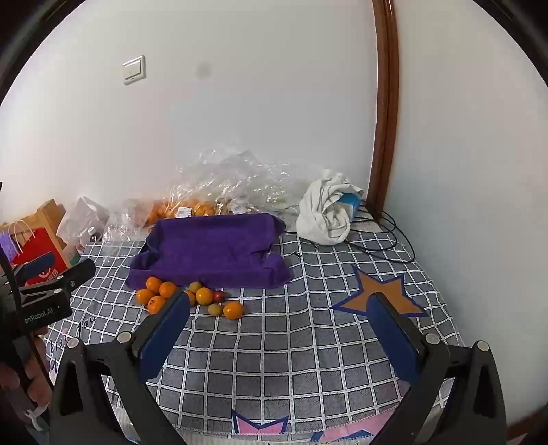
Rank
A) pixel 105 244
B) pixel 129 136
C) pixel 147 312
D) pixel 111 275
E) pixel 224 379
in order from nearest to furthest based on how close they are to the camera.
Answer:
pixel 224 379
pixel 147 312
pixel 111 275
pixel 105 244
pixel 129 136

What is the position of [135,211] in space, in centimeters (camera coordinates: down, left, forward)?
(-6.6, 44.9, 55.3)

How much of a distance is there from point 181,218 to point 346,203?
18.25 inches

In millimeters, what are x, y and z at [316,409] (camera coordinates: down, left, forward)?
(246, -54, 215)

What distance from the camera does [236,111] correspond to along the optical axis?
55.0 centimetres

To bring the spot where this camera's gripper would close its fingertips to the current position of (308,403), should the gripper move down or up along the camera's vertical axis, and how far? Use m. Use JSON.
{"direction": "down", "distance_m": 0.204}

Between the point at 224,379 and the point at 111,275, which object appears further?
the point at 111,275

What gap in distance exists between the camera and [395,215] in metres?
0.619

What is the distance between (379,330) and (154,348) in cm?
10.8

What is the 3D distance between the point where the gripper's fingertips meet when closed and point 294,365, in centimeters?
22.0

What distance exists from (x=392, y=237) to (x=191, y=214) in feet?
1.938

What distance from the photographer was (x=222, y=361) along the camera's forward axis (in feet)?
0.913

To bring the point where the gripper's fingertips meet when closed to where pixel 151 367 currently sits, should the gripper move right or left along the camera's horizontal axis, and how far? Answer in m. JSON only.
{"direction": "left", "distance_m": 0.053}

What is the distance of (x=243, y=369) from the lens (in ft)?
0.886

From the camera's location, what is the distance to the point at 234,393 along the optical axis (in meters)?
0.238

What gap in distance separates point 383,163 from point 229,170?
50.9cm

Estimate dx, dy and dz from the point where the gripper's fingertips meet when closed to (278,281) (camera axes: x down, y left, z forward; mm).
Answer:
(59, 0, 280)

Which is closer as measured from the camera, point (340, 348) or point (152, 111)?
point (340, 348)

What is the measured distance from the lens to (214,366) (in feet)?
0.889

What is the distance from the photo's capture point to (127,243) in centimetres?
50.8

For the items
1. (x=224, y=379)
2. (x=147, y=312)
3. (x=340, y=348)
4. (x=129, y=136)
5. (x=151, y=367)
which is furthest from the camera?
(x=129, y=136)

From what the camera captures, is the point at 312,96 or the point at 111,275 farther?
the point at 312,96

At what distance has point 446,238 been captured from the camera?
0.381 metres

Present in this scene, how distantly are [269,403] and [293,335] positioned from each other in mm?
122

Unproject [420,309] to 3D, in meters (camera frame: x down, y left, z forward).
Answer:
(0.153, -0.282, 0.328)

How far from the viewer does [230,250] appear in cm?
49.4

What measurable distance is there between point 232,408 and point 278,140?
2.198ft
